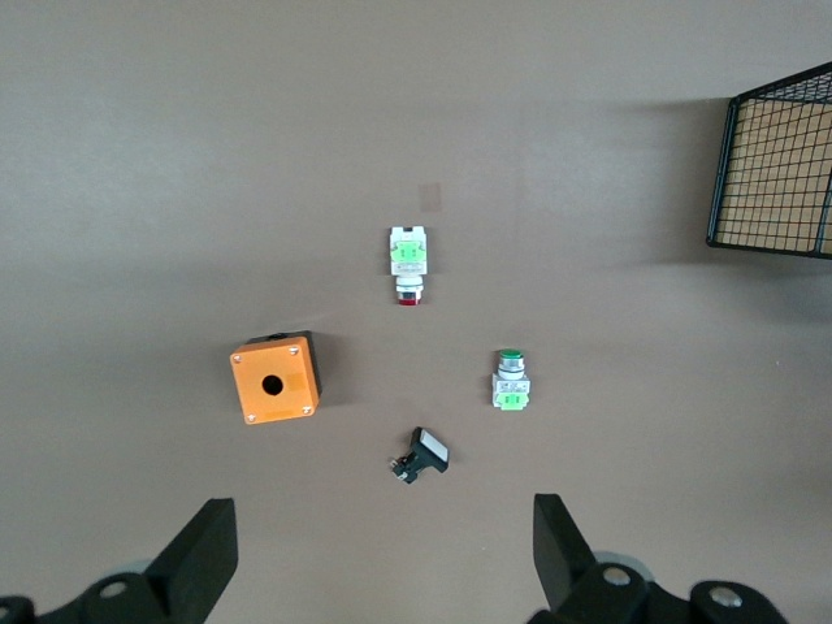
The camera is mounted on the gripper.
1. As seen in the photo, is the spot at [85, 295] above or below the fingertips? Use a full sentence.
In the photo, the spot at [85, 295] is above the fingertips.
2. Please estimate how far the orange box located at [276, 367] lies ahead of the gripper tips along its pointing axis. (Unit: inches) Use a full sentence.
The axial distance from the jaws to the orange box located at [276, 367] is 13.6 inches.
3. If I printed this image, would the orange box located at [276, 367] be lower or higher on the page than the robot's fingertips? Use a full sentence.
The orange box located at [276, 367] is higher in the image.
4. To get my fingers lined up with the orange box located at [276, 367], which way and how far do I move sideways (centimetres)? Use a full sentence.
Centering the tool tip on the orange box located at [276, 367] calls for a sideways translation of 13.6 centimetres left.
